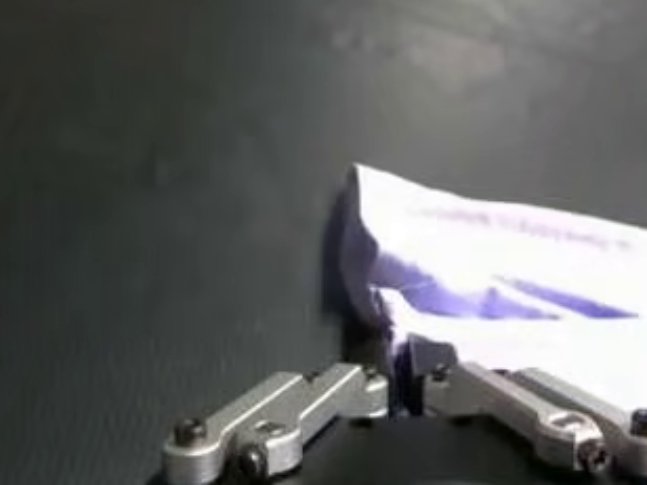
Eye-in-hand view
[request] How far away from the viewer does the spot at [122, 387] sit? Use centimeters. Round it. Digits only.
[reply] 21
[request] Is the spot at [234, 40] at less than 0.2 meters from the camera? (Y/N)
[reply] N.
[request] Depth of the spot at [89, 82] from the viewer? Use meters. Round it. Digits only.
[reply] 0.30
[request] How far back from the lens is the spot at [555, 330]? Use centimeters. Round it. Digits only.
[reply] 26
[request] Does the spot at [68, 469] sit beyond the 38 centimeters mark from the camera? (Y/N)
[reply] N.
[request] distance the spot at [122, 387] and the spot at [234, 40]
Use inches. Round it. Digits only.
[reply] 8
